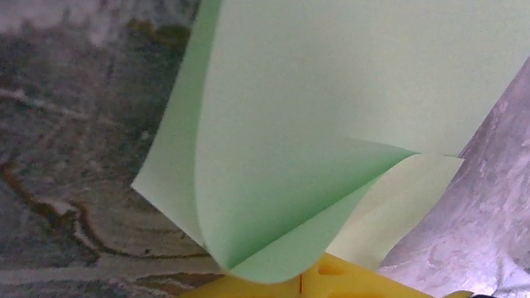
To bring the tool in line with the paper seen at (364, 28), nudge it right.
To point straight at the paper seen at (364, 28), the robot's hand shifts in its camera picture up.
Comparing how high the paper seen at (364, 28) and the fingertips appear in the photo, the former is higher.
